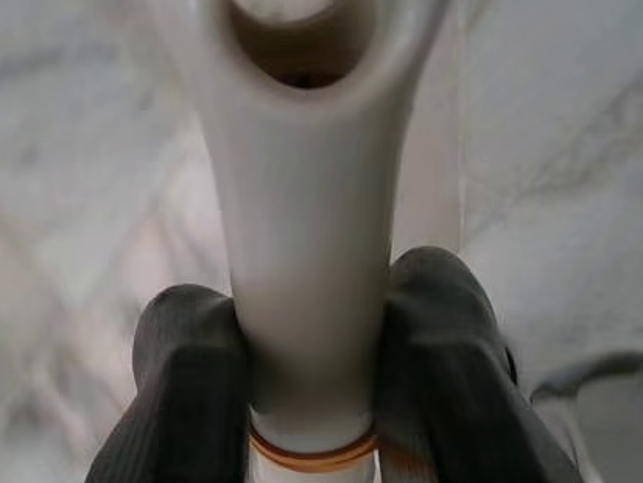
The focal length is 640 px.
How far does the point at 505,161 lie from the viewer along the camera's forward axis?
0.631m

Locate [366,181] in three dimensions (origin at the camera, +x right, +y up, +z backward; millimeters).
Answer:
(5, 6, -69)

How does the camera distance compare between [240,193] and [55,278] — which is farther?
[55,278]

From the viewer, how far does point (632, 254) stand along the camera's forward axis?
24.74 inches

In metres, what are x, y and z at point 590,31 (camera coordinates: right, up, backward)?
(0.248, 0.194, -0.626)

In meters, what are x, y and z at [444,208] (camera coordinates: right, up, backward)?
(0.118, 0.032, -0.634)

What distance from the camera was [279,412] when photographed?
9.2 centimetres

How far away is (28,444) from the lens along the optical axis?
25.89 inches

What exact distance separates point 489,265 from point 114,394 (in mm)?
410

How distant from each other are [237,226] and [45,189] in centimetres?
64.7

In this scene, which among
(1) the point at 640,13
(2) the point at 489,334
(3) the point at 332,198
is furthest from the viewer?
(1) the point at 640,13

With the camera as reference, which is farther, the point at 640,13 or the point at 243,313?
the point at 640,13

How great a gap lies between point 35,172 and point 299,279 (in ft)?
2.157

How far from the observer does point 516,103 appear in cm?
63.0

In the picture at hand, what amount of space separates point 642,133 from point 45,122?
0.591 meters

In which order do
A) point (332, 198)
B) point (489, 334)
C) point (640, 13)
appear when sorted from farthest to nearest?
point (640, 13) → point (489, 334) → point (332, 198)

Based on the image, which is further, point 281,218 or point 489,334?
point 489,334

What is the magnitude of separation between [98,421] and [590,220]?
1.773ft

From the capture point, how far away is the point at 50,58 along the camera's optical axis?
0.654 meters

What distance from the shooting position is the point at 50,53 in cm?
65.4

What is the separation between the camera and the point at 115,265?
65.3cm

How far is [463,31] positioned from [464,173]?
13.4cm

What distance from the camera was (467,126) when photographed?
63.2cm
